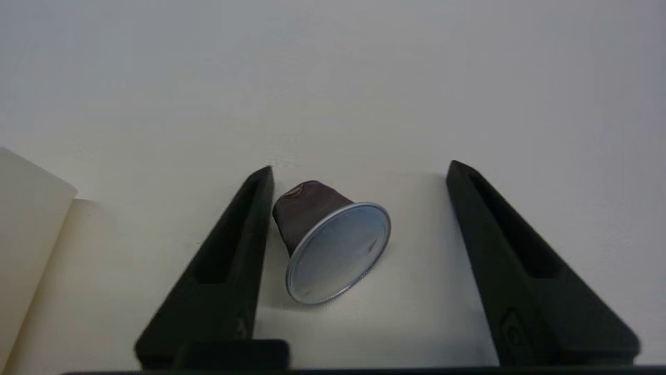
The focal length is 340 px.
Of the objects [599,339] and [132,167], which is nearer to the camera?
[599,339]

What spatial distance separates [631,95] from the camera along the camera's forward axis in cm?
13.7

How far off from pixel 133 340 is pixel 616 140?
0.614 feet

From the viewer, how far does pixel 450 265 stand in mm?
112

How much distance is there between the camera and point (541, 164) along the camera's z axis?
12.6 cm

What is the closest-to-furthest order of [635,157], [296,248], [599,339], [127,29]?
[599,339]
[296,248]
[635,157]
[127,29]

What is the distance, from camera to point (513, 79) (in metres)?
0.143

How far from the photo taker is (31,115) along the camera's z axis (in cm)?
14.8

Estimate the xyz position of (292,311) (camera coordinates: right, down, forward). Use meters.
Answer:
(-0.015, 0.038, 0.108)

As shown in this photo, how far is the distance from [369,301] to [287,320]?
27 millimetres

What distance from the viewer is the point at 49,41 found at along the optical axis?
167mm

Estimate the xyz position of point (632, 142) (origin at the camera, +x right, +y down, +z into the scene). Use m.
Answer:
(0.113, -0.019, 0.128)

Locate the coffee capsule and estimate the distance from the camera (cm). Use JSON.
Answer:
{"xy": [325, 237], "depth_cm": 8.8}

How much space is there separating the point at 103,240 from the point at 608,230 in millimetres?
179

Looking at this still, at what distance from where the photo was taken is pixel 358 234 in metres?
0.095

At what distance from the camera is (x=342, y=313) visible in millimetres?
107

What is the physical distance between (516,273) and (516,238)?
0.048ft

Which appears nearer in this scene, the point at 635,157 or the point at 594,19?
the point at 635,157
